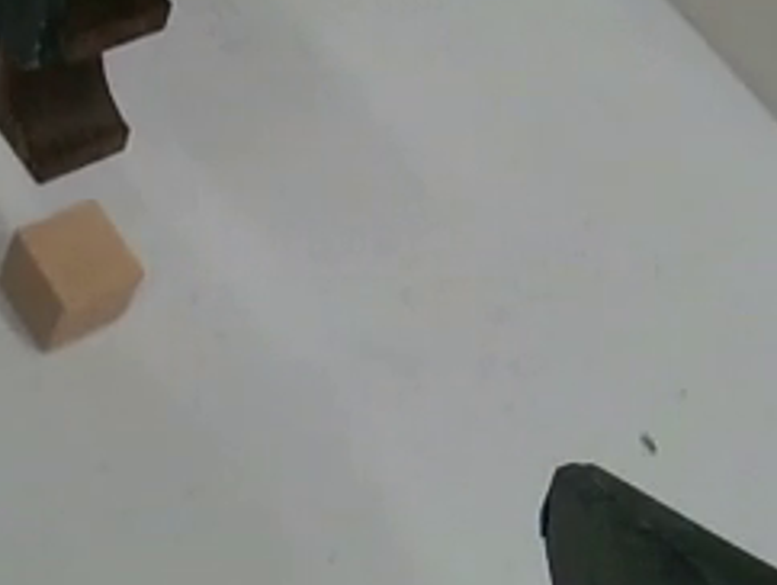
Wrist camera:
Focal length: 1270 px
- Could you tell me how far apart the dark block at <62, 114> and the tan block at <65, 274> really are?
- 0.060 m.
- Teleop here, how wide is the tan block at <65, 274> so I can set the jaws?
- 0.041 m.
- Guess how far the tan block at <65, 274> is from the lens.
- 0.377 m.
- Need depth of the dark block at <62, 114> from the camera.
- 0.333 m.
